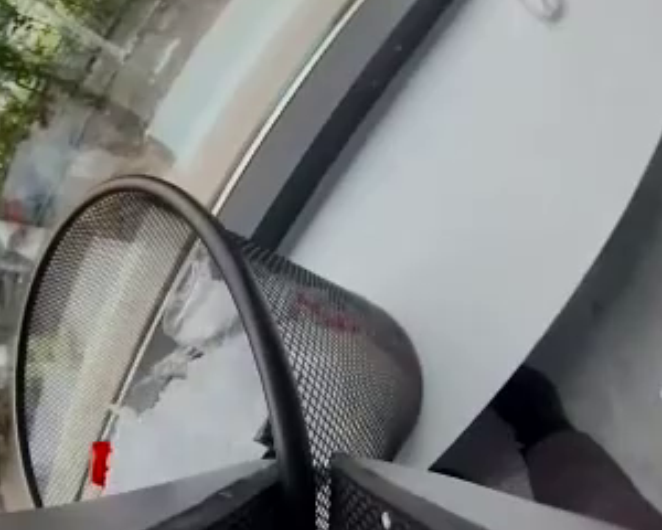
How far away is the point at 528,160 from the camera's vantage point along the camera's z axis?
11.36 inches

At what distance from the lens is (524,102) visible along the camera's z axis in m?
0.30

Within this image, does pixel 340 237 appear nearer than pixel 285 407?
No

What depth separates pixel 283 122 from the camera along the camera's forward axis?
15.02 inches

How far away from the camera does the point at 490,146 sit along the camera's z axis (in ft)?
1.01

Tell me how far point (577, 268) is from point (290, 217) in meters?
0.30

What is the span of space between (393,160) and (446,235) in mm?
105

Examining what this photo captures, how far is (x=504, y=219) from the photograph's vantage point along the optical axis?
0.951 ft

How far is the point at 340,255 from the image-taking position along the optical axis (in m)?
0.36

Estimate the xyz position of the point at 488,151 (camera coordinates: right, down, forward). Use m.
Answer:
(0.155, -0.113, 0.310)

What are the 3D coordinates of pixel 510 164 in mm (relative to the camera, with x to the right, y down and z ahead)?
(171, -97, 296)

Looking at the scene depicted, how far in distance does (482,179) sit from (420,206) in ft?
0.21

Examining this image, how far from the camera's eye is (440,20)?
1.196ft

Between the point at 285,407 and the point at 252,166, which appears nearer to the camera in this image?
the point at 285,407

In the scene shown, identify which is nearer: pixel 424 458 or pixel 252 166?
pixel 424 458

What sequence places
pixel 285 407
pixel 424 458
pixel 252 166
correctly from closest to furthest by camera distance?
pixel 285 407 < pixel 424 458 < pixel 252 166

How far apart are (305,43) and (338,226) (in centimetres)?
24.7

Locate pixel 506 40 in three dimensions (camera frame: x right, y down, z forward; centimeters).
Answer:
(19.8, -25.3, 32.1)

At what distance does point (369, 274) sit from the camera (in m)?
0.34

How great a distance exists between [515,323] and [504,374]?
44 mm

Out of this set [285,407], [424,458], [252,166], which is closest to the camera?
[285,407]

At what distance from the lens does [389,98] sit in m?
0.38

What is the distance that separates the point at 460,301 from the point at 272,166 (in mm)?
251
